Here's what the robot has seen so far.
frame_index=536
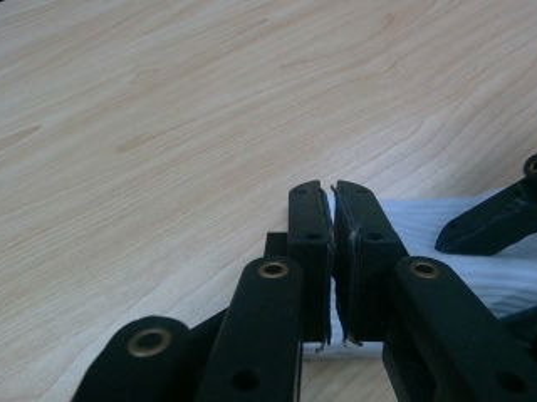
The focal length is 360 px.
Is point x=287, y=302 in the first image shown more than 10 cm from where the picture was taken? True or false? false
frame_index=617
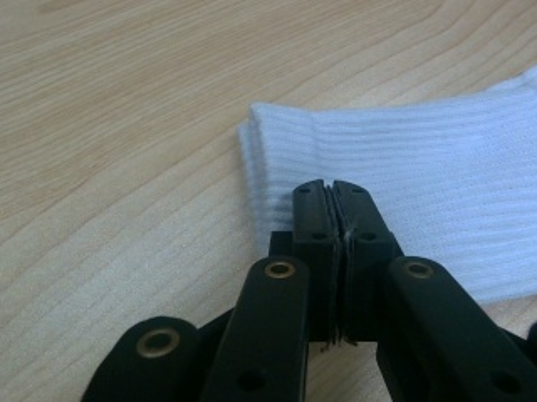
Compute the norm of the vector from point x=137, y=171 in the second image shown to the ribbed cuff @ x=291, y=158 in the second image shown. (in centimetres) 5.9 cm
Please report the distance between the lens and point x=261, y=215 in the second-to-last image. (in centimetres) 18.1 cm
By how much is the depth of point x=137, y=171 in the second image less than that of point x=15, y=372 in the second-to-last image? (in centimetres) 2.3 cm
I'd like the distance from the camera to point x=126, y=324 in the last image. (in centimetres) 11.0 cm
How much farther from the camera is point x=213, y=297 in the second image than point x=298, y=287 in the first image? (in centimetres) 4.6 cm
